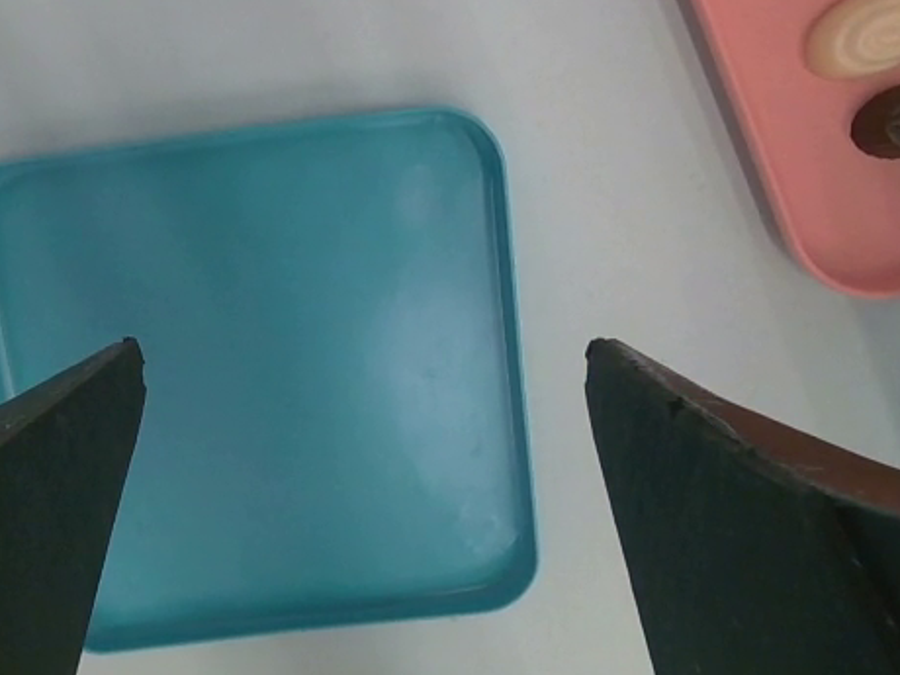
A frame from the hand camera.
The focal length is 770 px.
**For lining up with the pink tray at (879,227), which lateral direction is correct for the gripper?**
right

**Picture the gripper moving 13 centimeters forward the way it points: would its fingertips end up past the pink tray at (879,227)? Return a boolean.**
true

